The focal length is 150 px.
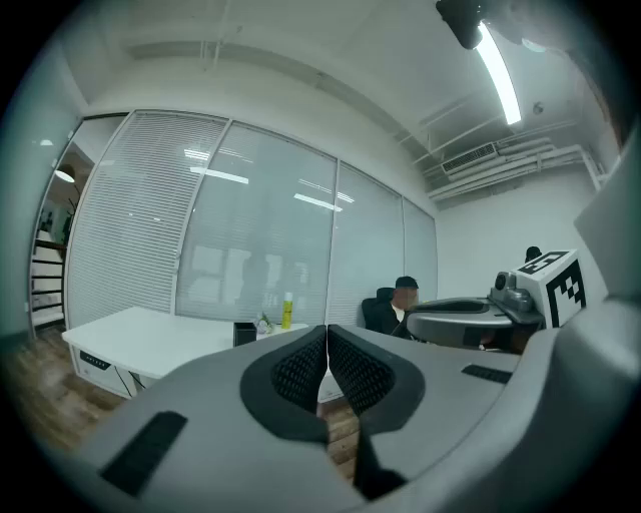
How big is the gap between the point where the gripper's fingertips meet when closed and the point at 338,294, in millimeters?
1186

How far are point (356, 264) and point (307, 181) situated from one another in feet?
2.784

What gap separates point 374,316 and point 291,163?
1.488 meters

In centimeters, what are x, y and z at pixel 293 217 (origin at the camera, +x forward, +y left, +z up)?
(113.3, 21.6, 28.4)

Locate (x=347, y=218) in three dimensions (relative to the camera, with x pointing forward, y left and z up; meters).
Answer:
(1.377, -0.233, 0.335)

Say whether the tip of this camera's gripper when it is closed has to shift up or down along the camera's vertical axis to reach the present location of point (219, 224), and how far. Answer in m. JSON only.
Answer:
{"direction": "up", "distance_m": 0.250}

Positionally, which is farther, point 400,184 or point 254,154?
point 400,184

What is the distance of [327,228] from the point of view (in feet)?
4.142

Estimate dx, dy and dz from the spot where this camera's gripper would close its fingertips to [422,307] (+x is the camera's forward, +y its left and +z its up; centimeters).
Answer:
(3.2, -10.1, -0.4)

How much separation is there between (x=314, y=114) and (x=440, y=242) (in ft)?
9.082

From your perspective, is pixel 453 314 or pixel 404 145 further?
pixel 404 145

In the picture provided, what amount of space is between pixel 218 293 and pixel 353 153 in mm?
1872

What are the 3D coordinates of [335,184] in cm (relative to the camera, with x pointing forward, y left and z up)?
(135.6, -12.3, 66.4)

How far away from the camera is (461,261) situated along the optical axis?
1994 millimetres

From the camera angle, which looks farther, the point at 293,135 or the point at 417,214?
the point at 417,214

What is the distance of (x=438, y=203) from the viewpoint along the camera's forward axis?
8.061ft

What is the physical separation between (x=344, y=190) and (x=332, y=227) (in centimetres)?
42.7

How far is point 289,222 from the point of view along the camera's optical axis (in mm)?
1112

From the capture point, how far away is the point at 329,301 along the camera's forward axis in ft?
3.909

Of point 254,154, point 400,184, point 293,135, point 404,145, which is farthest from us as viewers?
point 404,145

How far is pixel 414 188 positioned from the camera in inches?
83.05

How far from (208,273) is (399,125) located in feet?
10.252

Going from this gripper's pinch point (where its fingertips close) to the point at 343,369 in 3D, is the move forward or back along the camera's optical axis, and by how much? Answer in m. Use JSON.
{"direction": "back", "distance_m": 0.026}

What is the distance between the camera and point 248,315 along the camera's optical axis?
914 millimetres

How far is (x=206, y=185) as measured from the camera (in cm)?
83.9

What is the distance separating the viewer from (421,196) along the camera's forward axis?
2194 millimetres

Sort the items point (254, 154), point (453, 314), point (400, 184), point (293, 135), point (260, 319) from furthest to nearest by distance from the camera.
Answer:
point (400, 184)
point (293, 135)
point (254, 154)
point (260, 319)
point (453, 314)
